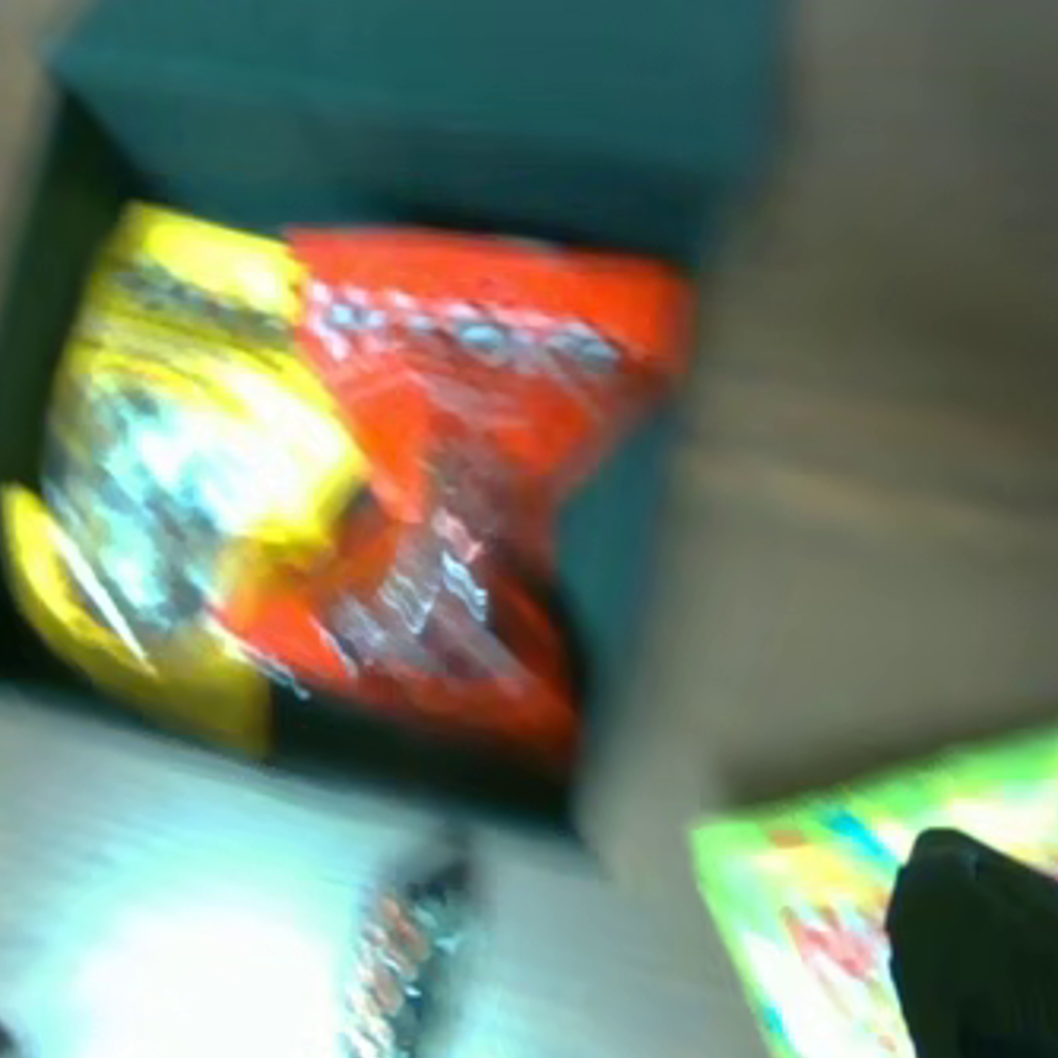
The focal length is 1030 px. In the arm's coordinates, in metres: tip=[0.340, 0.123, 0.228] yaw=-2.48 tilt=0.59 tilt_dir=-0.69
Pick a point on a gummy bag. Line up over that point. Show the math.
Gummy bag: at (201, 460)
Going straight down, the gripper lands at: (496, 756)
Error right in the picture ≈ -0.088 m
Error up in the picture ≈ 0.087 m
Picture right, in the arm's axes = (cos(yaw), sin(yaw)) = (cos(-2.48), sin(-2.48)) = (-0.789, -0.614)
Picture up, in the arm's axes = (-sin(yaw), cos(yaw)) = (0.614, -0.789)
Move = error right × picture right + error up × picture up = -0.088 × (-0.789, -0.614) + 0.087 × (0.614, -0.789) = (0.123, -0.015) m
Goal = tip + move = (0.340, 0.123) + (0.123, -0.015) = (0.463, 0.108) m
Length of the move = √(0.123² + (-0.015)²) = 0.124 m
Lined up to begin with (within 0.02 m)? 0.124 ≥ 0.02, so no
